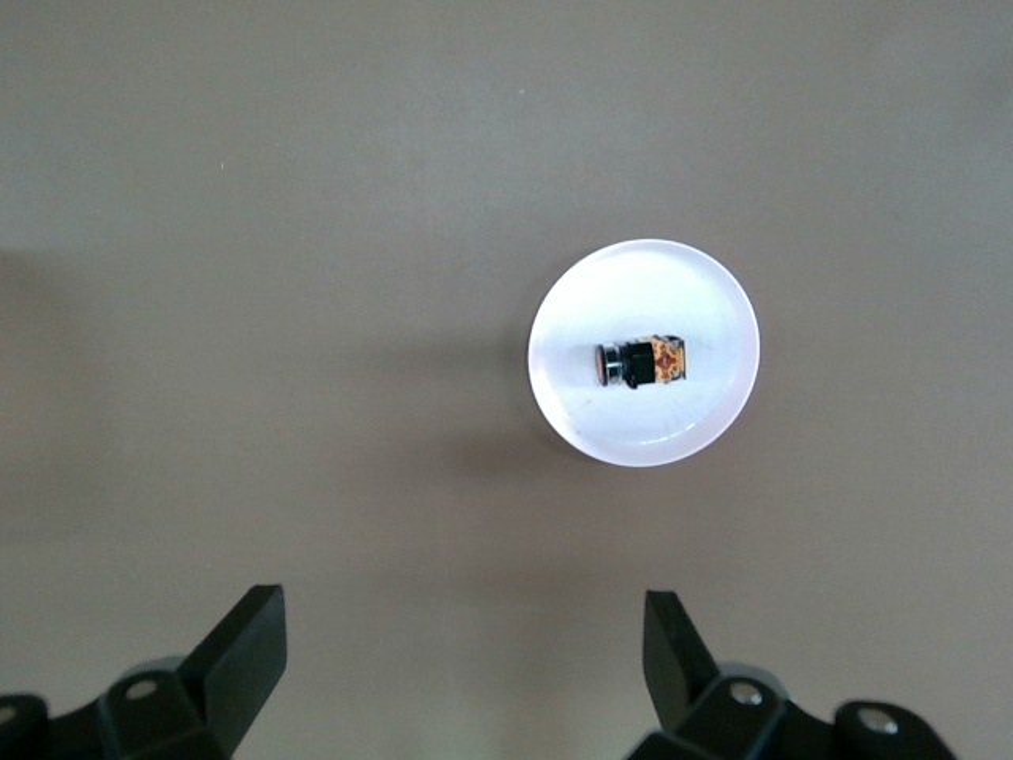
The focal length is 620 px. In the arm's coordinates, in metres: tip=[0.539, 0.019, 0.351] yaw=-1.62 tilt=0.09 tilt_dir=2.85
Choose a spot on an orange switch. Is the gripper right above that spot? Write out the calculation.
Orange switch: pixel (643, 363)
Spot straight below the gripper: (501, 369)
Offset right in the picture ≈ 0.112 m
Offset up in the picture ≈ 0.010 m
Picture right, in the arm's axes = (cos(yaw), sin(yaw)) = (cos(-1.62), sin(-1.62)) = (-0.049, -0.999)
Picture up, in the arm's axes = (-sin(yaw), cos(yaw)) = (0.999, -0.049)
Move = offset right × picture right + offset up × picture up = 0.112 × (-0.049, -0.999) + 0.010 × (0.999, -0.049) = (0.005, -0.112) m
Target = tip + move = (0.539, 0.019) + (0.005, -0.112) = (0.544, -0.093) m
Length of the move = √(0.005² + (-0.112)²) = 0.112 m
Lined up (within 0.02 m)? 0.112 ≥ 0.02, so no
